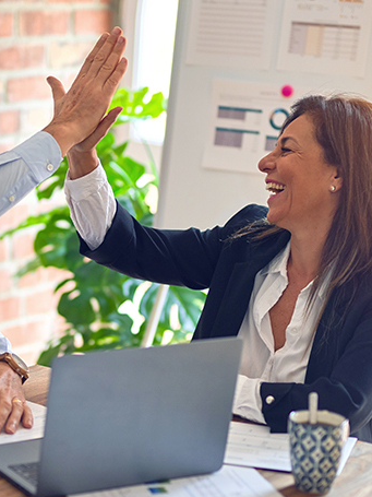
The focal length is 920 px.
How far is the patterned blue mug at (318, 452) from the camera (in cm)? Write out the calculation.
Edge pixels: (319, 410), (319, 495)
Physical span ≈ 11.4 cm
Apparent span = 495 - 410 = 85 px
Distance from the camera = focal length · physical span / apparent span = 920 · 11.4 / 85 = 123.4 cm
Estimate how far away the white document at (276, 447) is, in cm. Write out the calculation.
Edge pixels: (227, 441), (349, 457)
Physical span ≈ 18.8 cm
Apparent span = √((349 - 227)² + (457 - 441)²) = 123 px
Distance from the camera = focal length · physical span / apparent span = 920 · 18.8 / 123 = 140.6 cm
